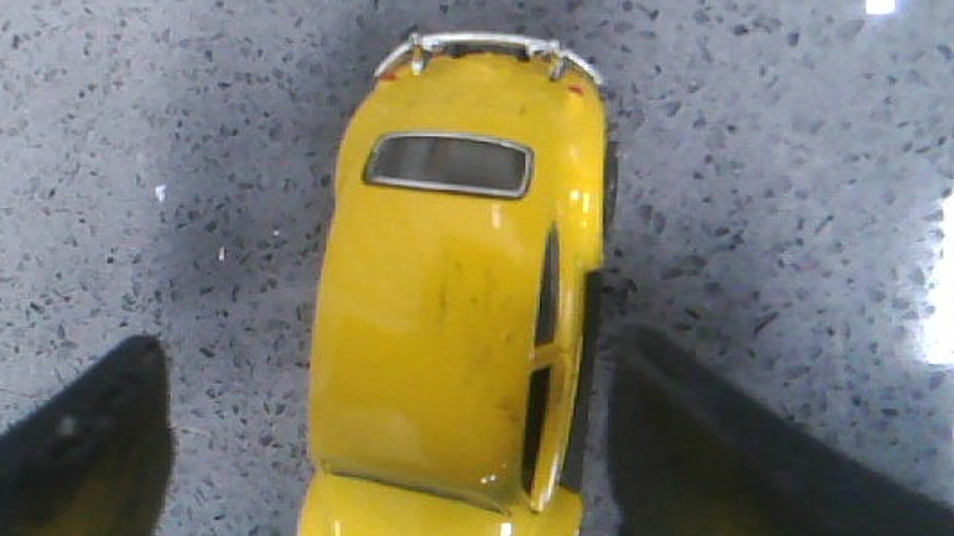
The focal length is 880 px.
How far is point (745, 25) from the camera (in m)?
0.152
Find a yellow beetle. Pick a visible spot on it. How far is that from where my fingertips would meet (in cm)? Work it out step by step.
Where the fingertips would meet: at (378, 437), depth ≈ 11.6 cm
Yellow beetle: at (438, 527), depth ≈ 14.0 cm
Forward = object depth − fingertip depth = 14.0 − 11.6 = 2.4 cm
Right of the fingertips ≈ 0.9 cm
Down from the fingertips ≈ 2.1 cm
Distance = √(forward² + right² + down²) = √(2.4² + 0.9² + 2.1²) = 3.3 cm
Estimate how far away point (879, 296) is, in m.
0.145
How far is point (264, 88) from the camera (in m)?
0.180
